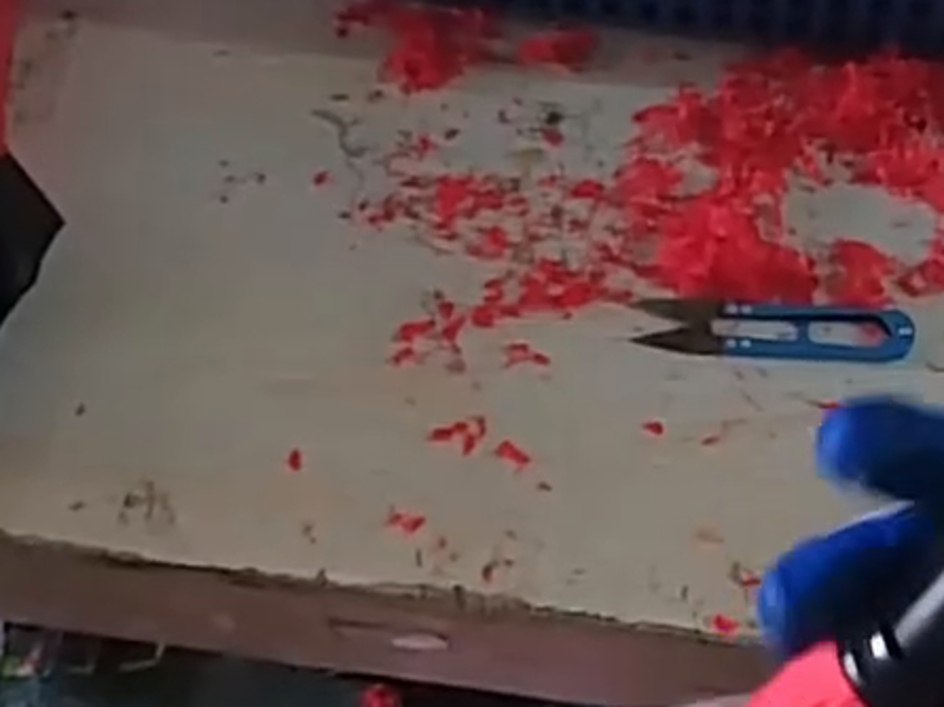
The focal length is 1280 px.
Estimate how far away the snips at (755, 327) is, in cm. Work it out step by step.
Endpoints: (635, 334), (912, 347)
Actual span ~ 11.7 cm
Span in the image = sqrt((912 - 635)**2 + (347 - 334)**2) = 277 px
Distance = focal length * actual span / span in the image = 1280 * 11.7 / 277 = 54.1 cm
